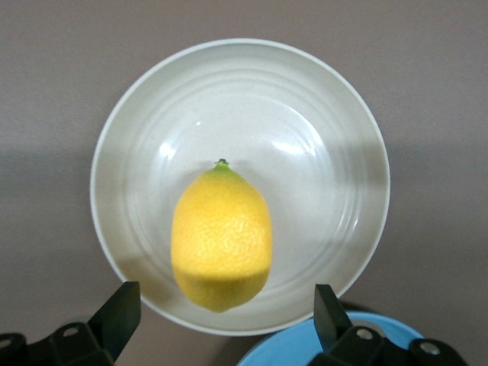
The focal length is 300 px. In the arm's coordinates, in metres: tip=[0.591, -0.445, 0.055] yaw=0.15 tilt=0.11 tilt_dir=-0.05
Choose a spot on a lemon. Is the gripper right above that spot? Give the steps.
Lemon: pixel (221, 232)
Spot straight below the gripper: (227, 298)
Gap right in the picture ≈ -0.002 m
Gap up in the picture ≈ 0.039 m
Picture right, in the arm's axes = (cos(yaw), sin(yaw)) = (cos(0.15), sin(0.15)) = (0.989, 0.149)
Picture up, in the arm's axes = (-sin(yaw), cos(yaw)) = (-0.149, 0.989)
Move = gap right × picture right + gap up × picture up = -0.002 × (0.989, 0.149) + 0.039 × (-0.149, 0.989) = (-0.008, 0.038) m
New position = tip + move = (0.591, -0.445) + (-0.008, 0.038) = (0.583, -0.407) m
Distance to move = √((-0.008)² + 0.038²) = 0.039 m
Lined up (within 0.02 m)? 0.039 ≥ 0.02, so no
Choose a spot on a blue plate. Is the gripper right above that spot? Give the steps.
Blue plate: pixel (293, 346)
Spot straight below the gripper: (227, 298)
Gap right in the picture ≈ 0.053 m
Gap up in the picture ≈ -0.073 m
Picture right, in the arm's axes = (cos(yaw), sin(yaw)) = (cos(0.15), sin(0.15)) = (0.989, 0.149)
Picture up, in the arm's axes = (-sin(yaw), cos(yaw)) = (-0.149, 0.989)
Move = gap right × picture right + gap up × picture up = 0.053 × (0.989, 0.149) + (-0.073) × (-0.149, 0.989) = (0.063, -0.064) m
New position = tip + move = (0.591, -0.445) + (0.063, -0.064) = (0.654, -0.509) m
Distance to move = √(0.063² + (-0.064)²) = 0.090 m
Lined up (within 0.02 m)? 0.090 ≥ 0.02, so no
